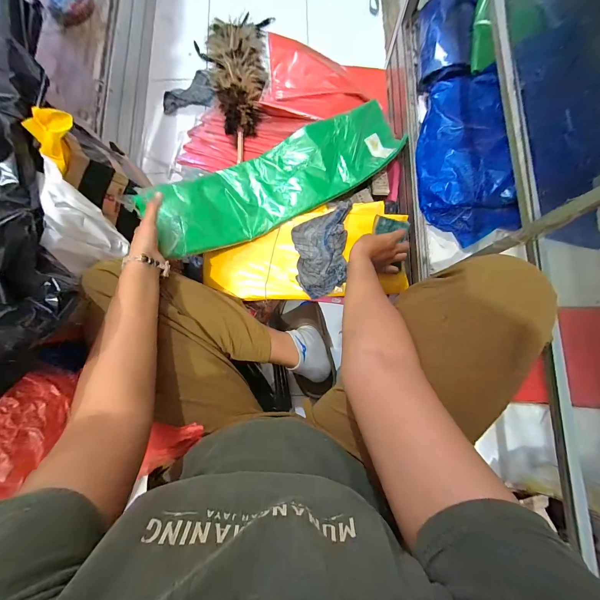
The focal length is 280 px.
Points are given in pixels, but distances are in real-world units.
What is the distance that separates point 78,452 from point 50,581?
107 mm

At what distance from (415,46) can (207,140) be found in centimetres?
52.5

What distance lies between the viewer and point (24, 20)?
0.395 meters

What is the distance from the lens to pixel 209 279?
0.573 m

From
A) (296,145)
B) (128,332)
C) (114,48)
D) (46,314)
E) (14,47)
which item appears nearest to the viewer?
(46,314)

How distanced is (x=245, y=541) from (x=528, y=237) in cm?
40.3

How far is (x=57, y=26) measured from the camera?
0.670 metres

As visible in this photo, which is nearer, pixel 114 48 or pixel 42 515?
pixel 42 515

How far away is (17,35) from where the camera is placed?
383 millimetres

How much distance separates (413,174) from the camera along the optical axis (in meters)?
0.595

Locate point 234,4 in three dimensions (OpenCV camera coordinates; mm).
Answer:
(-198, -902, 841)

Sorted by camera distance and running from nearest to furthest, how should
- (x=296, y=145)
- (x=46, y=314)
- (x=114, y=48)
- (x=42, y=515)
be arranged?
(x=42, y=515), (x=46, y=314), (x=296, y=145), (x=114, y=48)

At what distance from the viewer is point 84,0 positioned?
2.191ft

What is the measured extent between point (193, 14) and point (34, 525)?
1217 millimetres

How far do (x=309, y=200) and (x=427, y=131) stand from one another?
298 mm

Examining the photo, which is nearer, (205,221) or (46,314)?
(46,314)

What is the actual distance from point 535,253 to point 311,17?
0.965m

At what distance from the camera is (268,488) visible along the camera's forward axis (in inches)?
9.98

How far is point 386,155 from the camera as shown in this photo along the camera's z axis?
0.625 metres

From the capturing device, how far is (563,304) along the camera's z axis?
0.568m

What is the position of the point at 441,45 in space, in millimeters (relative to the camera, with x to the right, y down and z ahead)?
(296, -532, 576)

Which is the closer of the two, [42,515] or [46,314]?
[42,515]

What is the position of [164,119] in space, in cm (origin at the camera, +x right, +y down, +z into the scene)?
(-38.7, -51.3, 78.6)
